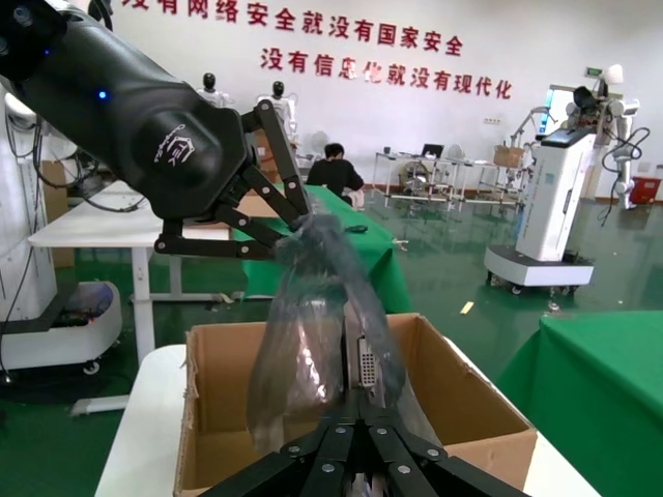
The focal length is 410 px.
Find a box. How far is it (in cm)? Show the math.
Pixel: (508, 155)
Edges: (495, 154), (522, 159)
Apparent size = √((522 - 495)² + (159 - 154)²) = 27 px
True size ≈ 35.6 cm
Depth = focal length · true size / apparent size = 410 · 35.6 / 27 = 540.6 cm
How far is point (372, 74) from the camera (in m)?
5.407
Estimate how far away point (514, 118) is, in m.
5.817
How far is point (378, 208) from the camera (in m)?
5.305
